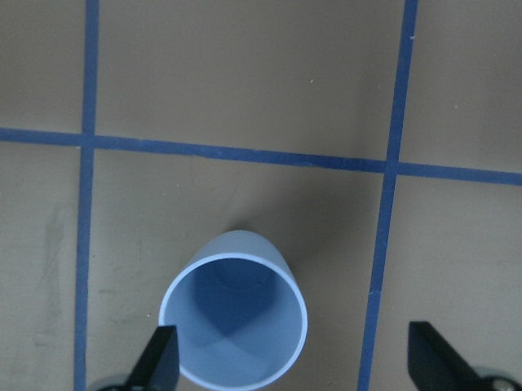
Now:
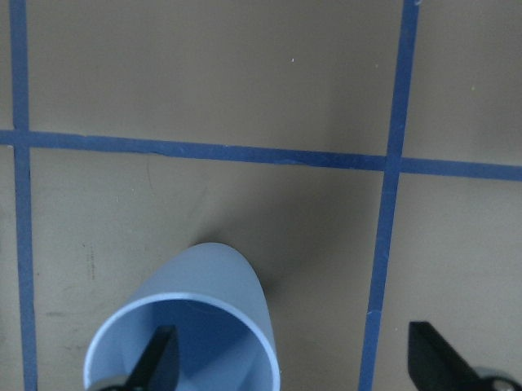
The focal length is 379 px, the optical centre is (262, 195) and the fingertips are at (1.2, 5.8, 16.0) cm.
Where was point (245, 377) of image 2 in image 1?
[270, 341]
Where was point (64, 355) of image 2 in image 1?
[111, 327]
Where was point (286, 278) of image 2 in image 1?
[301, 261]
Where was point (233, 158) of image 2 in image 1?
[261, 160]
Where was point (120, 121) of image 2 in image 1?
[170, 128]
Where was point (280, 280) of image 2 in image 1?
[296, 263]
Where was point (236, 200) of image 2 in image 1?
[263, 196]
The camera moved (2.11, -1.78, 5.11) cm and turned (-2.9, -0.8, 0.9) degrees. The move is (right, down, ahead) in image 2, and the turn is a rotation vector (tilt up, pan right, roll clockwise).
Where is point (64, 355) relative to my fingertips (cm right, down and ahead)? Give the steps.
In image 1: (111, 327)
Lens distortion: small
Without the rotation = (111, 327) rotated by (2.9, 0.8, -0.9) degrees = (121, 307)
Parallax in x = 121 - 64 = 57 px
Pixels from centre = 121 - 262 = -141 px
Depth = (focal length * move right - pixels from centre * move ahead) / parallax = (379 * 2.11 - (-141) * 5.11) / 57 = (799.69 - (-720.51)) / 57 = 1520.2 / 57 = 26.7 cm
Right of the camera = (x - centre x) * depth / focal length = (64 - 262) * 26.7 / 379 = -13.9 cm
Down from the camera = (y - centre y) * depth / focal length = (355 - 195) * 26.7 / 379 = 11.3 cm
From the fingertips = (right, down, depth) - fingertips = (-13.9, 11.3, 26.7) - (1.2, 5.8, 16.0) = (-15.1, 5.5, 10.7) cm
Between the fingers? no
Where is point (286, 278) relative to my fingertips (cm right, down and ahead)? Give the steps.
In image 1: (301, 261)
Lens distortion: small
Without the rotation = (301, 261) rotated by (2.9, 0.8, -0.9) degrees = (307, 241)
Parallax in y = 241 - 278 = -37 px
Pixels from centre = 241 - 195 = 46 px
Depth = (focal length * move down - pixels from centre * move ahead) / parallax = (379 * (-1.78) - 46 * 5.11) / (-37) = (-674.62 - 235.06) / (-37) = -909.68 / (-37) = 24.6 cm
Right of the camera = (x - centre x) * depth / focal length = (286 - 262) * 24.6 / 379 = 1.6 cm
Down from the camera = (y - centre y) * depth / focal length = (278 - 195) * 24.6 / 379 = 5.4 cm
From the fingertips = (right, down, depth) - fingertips = (1.6, 5.4, 24.6) - (1.2, 5.8, 16.0) = (0.4, -0.4, 8.6) cm
Between the fingers? no
